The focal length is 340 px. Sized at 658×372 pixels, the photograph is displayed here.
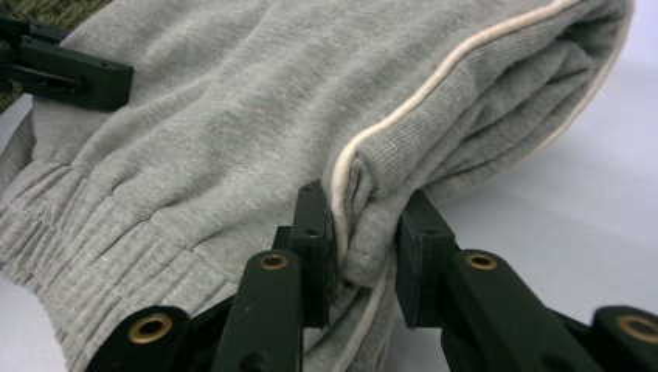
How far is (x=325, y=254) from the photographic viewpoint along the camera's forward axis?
7.6cm

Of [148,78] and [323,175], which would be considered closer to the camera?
[323,175]

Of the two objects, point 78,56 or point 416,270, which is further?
point 78,56

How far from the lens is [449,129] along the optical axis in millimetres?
90

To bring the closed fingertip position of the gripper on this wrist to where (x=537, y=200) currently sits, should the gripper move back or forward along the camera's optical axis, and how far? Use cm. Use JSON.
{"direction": "forward", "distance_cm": 2.0}

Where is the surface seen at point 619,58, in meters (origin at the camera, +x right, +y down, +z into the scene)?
(0.131, -0.058, 0.151)

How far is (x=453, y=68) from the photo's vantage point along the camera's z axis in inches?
3.30

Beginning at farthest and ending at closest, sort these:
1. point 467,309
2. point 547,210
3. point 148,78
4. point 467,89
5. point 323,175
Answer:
point 148,78
point 547,210
point 323,175
point 467,89
point 467,309

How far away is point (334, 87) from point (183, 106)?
0.092 meters

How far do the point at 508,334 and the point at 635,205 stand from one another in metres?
0.113

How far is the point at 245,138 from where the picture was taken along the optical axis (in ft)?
0.427

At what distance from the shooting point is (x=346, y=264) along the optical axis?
87mm

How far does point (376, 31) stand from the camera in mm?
117

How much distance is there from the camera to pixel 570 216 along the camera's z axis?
0.416 feet

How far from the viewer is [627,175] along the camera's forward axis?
0.128m

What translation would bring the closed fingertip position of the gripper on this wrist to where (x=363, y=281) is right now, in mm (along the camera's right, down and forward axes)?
(0, 18, -26)

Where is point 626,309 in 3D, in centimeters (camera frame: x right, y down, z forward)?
(5.2, 2.2, 5.9)

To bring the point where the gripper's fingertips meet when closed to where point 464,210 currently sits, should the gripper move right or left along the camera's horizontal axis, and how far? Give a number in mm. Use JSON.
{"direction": "right", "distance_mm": 47}

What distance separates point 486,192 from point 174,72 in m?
0.157

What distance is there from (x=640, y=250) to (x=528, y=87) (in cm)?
7.7

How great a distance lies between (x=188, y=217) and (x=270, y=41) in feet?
0.279

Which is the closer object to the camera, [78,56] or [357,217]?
[357,217]

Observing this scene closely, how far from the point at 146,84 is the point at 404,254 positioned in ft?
0.499

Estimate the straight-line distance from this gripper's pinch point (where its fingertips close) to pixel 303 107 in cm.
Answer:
4.1

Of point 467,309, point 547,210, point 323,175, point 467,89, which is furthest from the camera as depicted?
point 547,210

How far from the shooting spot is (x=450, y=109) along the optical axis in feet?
0.275

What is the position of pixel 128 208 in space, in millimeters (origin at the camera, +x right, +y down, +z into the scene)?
(-84, 10, 140)
